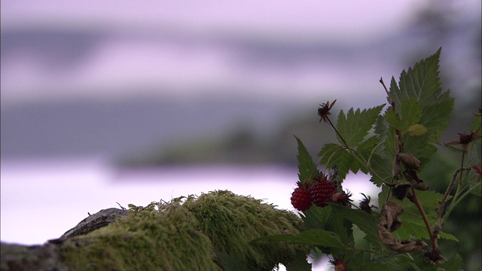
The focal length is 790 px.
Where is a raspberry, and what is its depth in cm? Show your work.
Location: (322, 192)
Opposite edges: (318, 205), (325, 176)
Apparent span = sqrt((325 - 318)^2 + (205 - 176)^2) = 30 px
Physical span: about 2.0 cm
Depth = focal length * physical span / apparent span = 790 * 2.0 / 30 = 52.7 cm
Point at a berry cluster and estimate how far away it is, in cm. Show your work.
Location: (318, 194)
Opposite edges: (291, 195), (350, 193)
Apparent span = sqrt((350 - 291)^2 + (195 - 193)^2) = 59 px
Physical span: about 3.9 cm
Depth = focal length * physical span / apparent span = 790 * 3.9 / 59 = 52.2 cm
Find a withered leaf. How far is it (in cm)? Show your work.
Location: (398, 245)
Opposite edges: (378, 235), (422, 249)
Apparent span = sqrt((422 - 378)^2 + (249 - 235)^2) = 46 px
Physical span: about 2.7 cm
Depth = focal length * physical span / apparent span = 790 * 2.7 / 46 = 46.4 cm
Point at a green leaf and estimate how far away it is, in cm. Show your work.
Location: (424, 95)
Opposite edges: (415, 64), (439, 138)
Apparent span = sqrt((439 - 415)^2 + (138 - 64)^2) = 78 px
Physical span: about 5.0 cm
Depth = focal length * physical span / apparent span = 790 * 5.0 / 78 = 50.6 cm
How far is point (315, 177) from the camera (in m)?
0.535
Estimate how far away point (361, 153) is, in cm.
52.3
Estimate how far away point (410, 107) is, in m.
0.474
